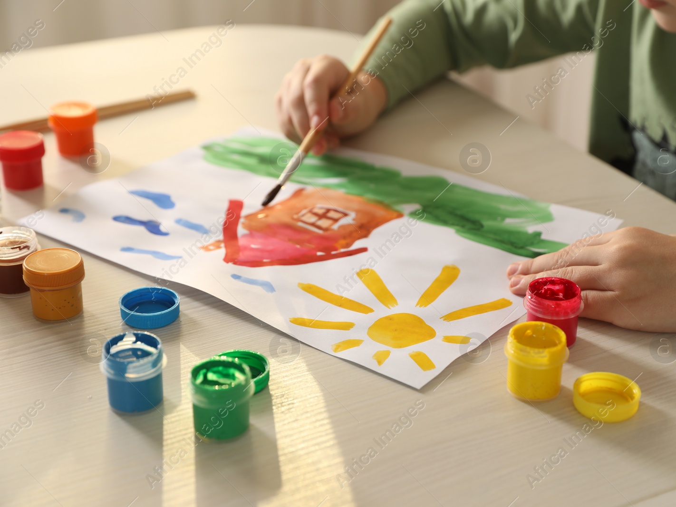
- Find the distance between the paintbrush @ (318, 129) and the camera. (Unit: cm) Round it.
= 85
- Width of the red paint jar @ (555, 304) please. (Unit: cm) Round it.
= 4
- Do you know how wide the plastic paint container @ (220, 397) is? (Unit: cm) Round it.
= 3
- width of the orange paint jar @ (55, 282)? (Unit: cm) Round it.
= 4
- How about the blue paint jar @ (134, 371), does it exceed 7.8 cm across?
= no
